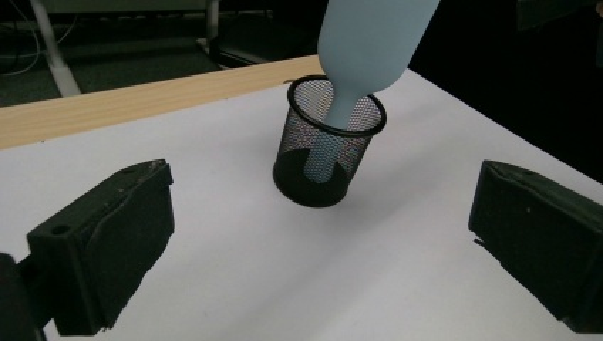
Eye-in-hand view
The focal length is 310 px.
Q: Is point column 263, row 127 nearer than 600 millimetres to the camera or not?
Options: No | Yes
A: Yes
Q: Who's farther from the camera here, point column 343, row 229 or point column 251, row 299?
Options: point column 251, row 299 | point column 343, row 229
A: point column 343, row 229
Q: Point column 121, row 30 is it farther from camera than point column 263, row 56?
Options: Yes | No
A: Yes
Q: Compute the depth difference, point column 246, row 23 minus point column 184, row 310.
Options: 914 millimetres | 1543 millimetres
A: 914 millimetres
